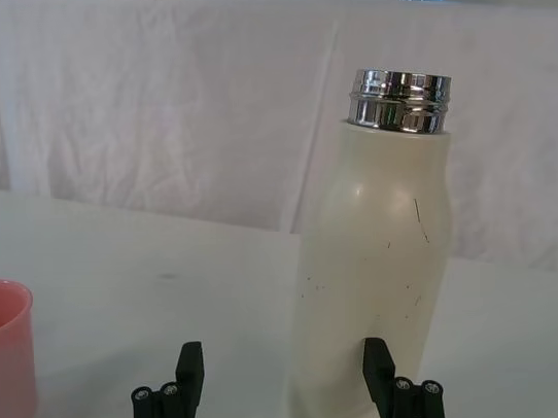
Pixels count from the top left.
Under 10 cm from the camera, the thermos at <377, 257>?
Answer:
no
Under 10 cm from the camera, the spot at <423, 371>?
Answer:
no
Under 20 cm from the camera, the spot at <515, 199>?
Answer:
no
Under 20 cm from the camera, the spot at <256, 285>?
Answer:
no
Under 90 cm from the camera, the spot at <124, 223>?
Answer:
yes
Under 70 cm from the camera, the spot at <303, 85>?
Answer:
yes
